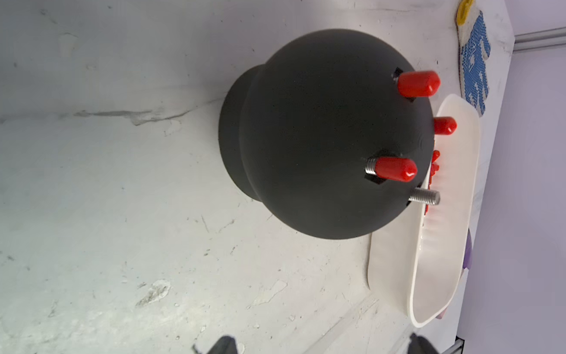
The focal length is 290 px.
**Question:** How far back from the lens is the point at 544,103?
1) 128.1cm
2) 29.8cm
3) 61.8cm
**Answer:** 3

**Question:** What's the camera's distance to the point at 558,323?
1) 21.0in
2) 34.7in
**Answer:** 1

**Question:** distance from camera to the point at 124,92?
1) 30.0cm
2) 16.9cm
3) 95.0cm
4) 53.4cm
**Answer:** 2

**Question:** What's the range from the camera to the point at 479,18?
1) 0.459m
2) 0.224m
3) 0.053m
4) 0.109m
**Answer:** 1

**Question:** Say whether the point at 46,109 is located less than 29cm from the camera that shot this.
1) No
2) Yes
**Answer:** 2

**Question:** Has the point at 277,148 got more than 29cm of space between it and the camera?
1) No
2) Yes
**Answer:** 1

